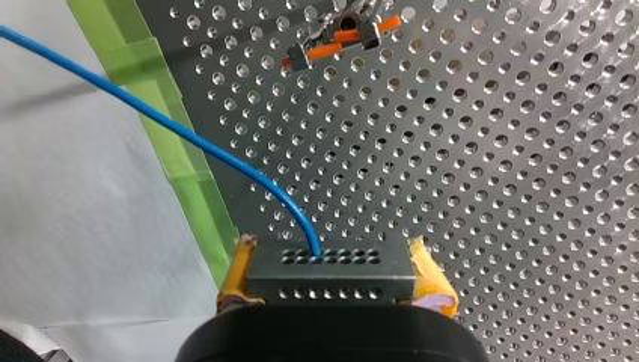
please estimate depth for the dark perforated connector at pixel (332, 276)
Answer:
11 centimeters
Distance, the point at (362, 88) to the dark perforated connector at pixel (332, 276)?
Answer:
23 centimeters
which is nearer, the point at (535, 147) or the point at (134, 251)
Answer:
the point at (535, 147)
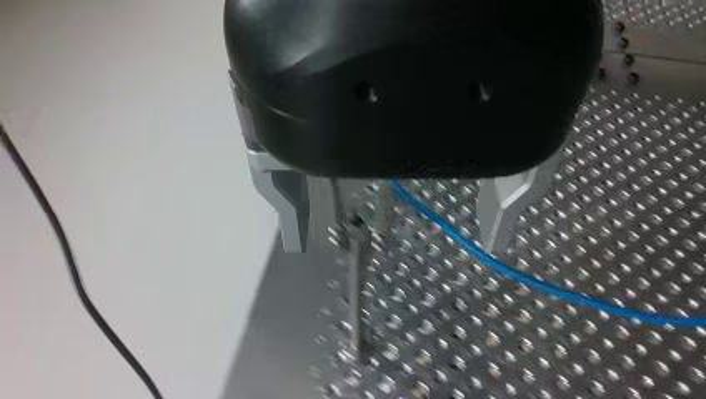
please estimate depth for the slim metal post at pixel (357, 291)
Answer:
25 centimeters
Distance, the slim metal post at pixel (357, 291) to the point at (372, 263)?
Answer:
9 centimeters
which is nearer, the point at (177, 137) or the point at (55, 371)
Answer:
the point at (55, 371)
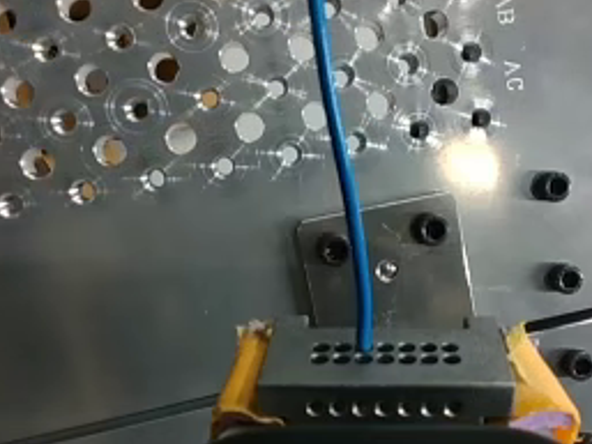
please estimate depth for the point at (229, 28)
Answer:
21 centimeters
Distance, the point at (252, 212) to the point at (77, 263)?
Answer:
5 centimeters
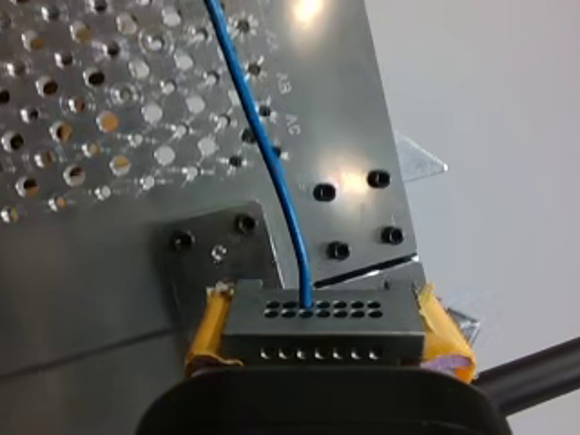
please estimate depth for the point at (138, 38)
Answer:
25 centimeters
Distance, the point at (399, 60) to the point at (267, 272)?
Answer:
14 centimeters
